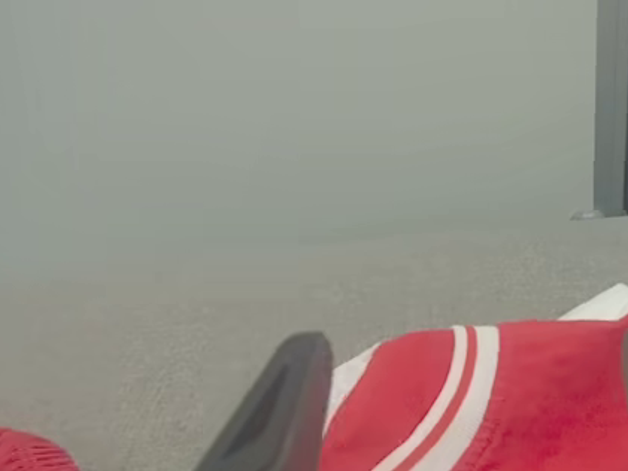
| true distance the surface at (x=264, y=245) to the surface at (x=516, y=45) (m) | 0.319 |
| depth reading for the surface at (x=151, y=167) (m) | 0.761 |
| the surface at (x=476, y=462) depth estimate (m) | 0.215 |
